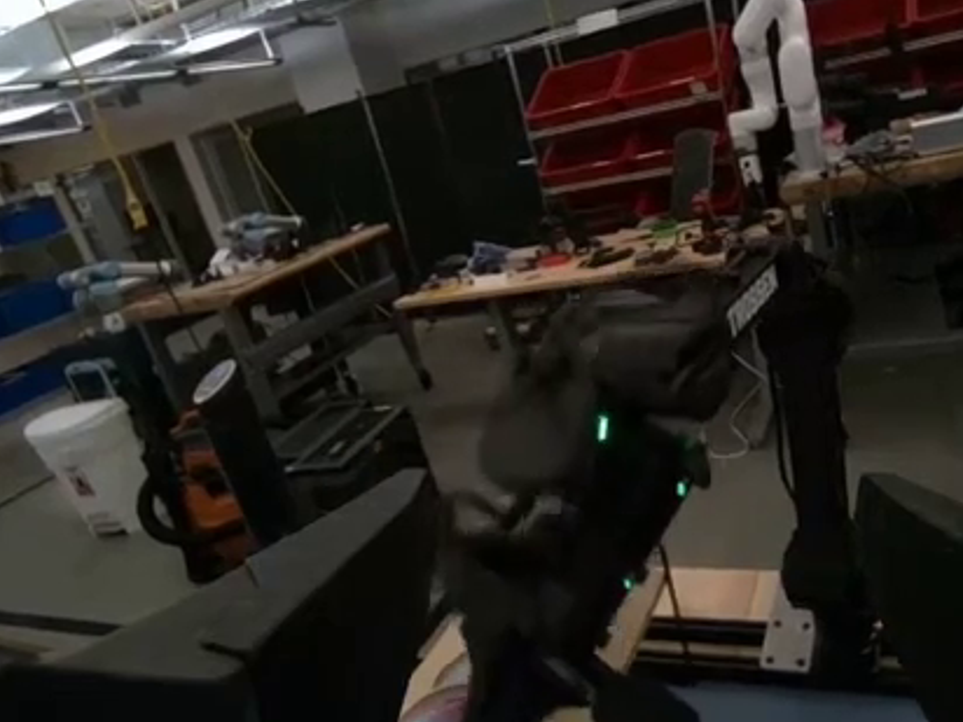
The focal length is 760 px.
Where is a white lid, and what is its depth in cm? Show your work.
Position in the image: (78, 419)
Edges: (24, 432), (126, 409)
Size in the image = sqrt((126 - 24)^2 + (432 - 409)^2) = 105 px
True size: about 43.5 cm
Depth = focal length * true size / size in the image = 760 * 43.5 / 105 = 314.9 cm
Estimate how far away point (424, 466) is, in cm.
287.4
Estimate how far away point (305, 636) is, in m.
0.07
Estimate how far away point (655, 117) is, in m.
3.95
